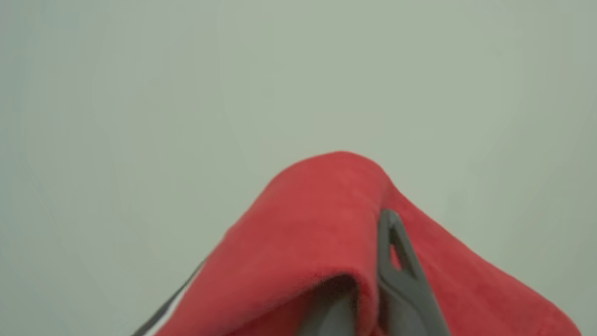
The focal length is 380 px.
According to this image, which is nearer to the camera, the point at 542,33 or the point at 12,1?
the point at 12,1

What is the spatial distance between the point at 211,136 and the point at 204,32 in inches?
4.38

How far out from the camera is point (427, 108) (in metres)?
0.461

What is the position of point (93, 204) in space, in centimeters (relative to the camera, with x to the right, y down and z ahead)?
(-22.2, 4.1, 45.3)

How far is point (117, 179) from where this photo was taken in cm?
45.5

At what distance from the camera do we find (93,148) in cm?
44.9

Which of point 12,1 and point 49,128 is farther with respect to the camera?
point 49,128

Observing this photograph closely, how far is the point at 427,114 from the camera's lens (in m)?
0.462

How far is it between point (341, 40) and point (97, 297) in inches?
16.02

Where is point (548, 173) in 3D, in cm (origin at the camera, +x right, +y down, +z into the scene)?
(34.8, 0.6, 48.6)

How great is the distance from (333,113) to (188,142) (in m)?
0.167

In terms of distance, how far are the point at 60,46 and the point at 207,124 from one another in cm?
15.5

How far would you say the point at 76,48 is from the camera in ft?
1.397

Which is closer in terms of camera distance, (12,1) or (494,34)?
(12,1)

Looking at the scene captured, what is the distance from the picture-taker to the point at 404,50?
17.55 inches

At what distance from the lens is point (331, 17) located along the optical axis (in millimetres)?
434

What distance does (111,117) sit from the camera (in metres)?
0.446
